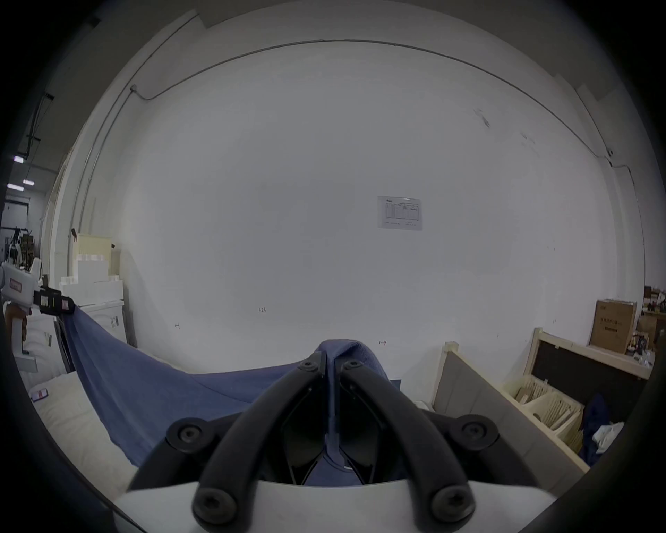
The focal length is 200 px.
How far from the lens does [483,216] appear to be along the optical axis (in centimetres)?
87.0

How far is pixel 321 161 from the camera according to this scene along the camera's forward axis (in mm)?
937

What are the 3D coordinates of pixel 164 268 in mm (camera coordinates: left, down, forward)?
(1122, 11, 997)

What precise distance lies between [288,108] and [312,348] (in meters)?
1.42

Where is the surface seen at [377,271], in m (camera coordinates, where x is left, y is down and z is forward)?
(-0.208, 0.019, 0.911)

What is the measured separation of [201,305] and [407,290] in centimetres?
112.9

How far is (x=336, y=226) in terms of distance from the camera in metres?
0.93

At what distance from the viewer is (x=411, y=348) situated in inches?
35.15

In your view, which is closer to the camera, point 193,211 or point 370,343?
point 370,343

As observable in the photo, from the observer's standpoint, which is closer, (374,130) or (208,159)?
(374,130)

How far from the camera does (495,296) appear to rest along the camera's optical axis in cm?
85.6

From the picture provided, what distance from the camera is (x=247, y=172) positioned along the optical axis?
0.96m

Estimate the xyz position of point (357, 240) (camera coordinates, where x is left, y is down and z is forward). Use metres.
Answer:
(-0.116, -0.123, 0.919)

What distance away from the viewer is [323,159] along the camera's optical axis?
0.94m

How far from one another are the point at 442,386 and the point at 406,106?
1.57m

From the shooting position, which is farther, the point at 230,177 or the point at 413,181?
the point at 230,177

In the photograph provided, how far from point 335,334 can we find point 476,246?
2.866 feet

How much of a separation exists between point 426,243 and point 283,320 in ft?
2.62

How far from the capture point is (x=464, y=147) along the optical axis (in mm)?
877

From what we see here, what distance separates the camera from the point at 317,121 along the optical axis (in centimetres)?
94.3

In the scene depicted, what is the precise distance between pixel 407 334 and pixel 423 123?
120.2cm
